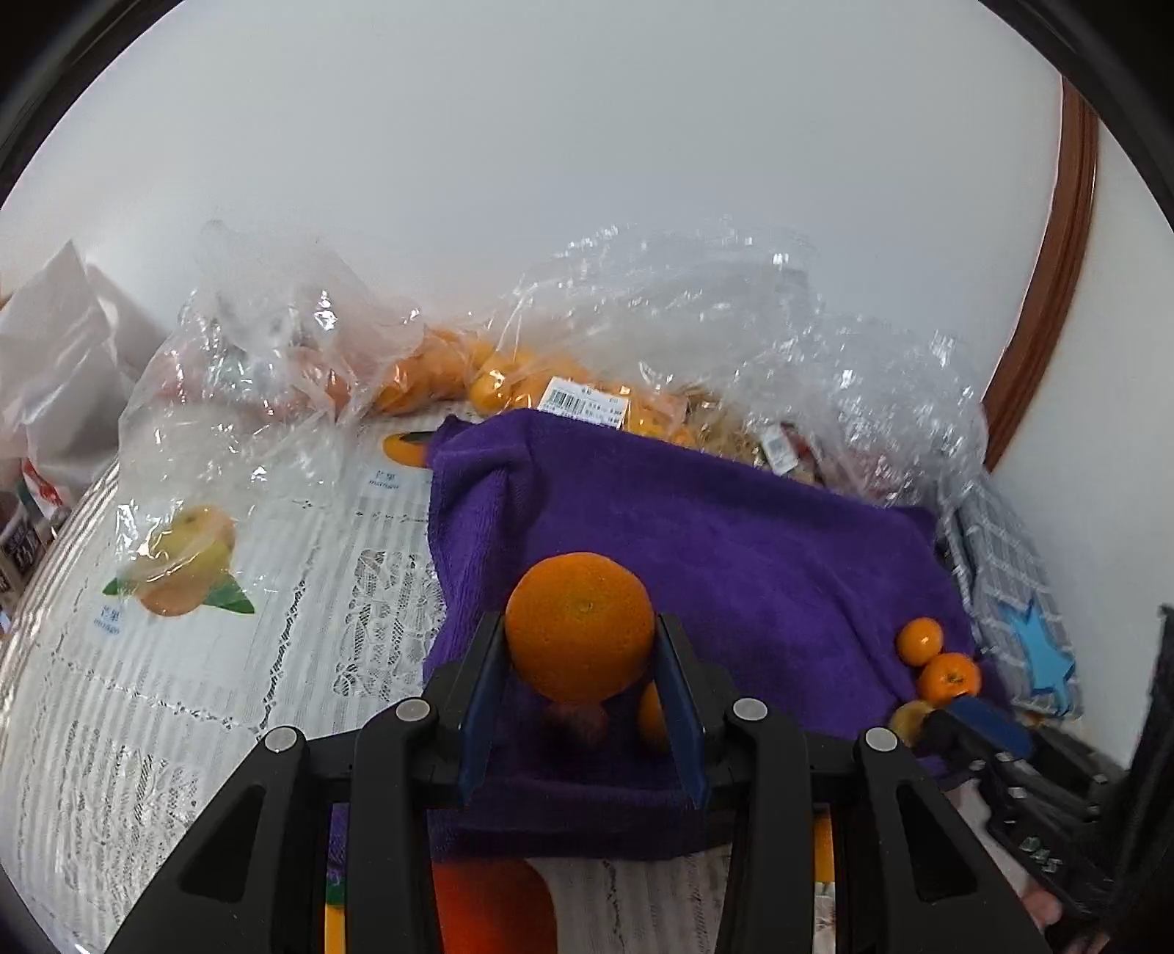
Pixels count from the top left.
### Which of these is closer to the viewer: the orange at column 580, row 621 or the purple towel at column 792, row 584? Return JSON.
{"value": "orange"}

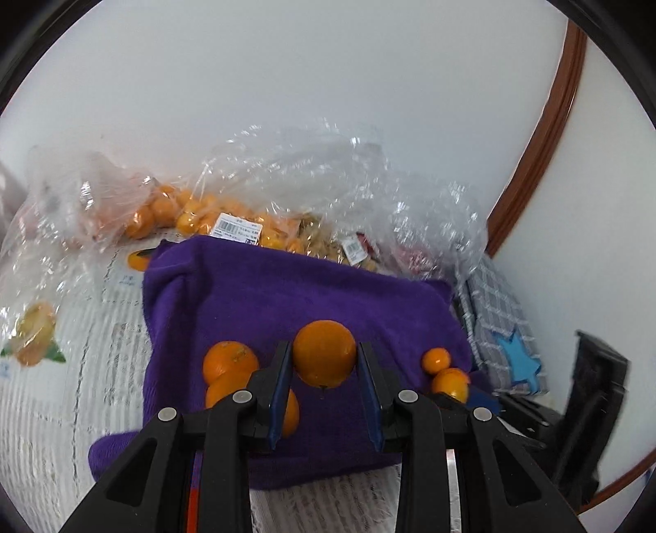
### Which of these is closer to the viewer: the orange at column 324, row 347 or the purple towel at column 210, row 291? Return JSON.
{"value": "orange"}

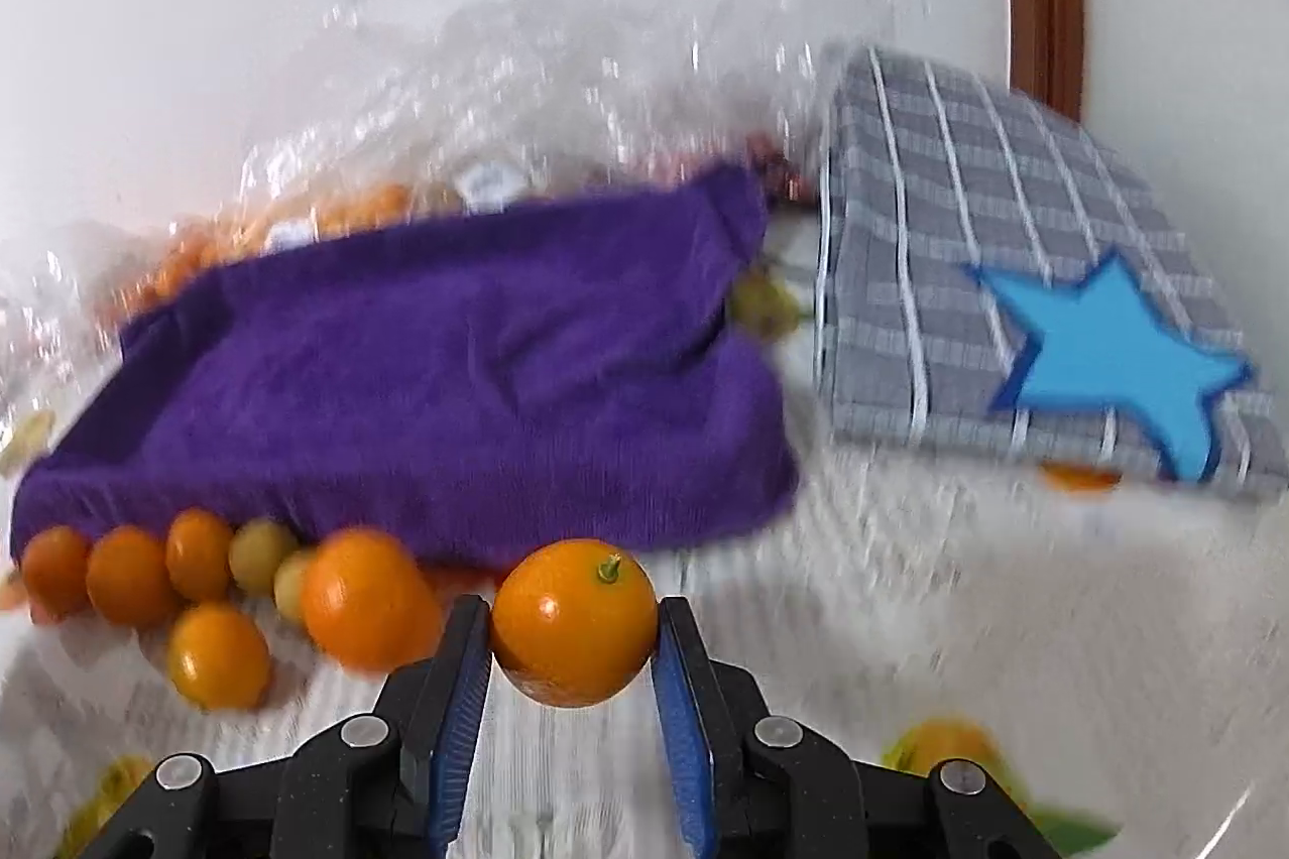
### Which of these is closer to the viewer: the large orange at column 572, row 614 or the grey checked cloth at column 948, row 172? Return JSON.
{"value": "large orange"}

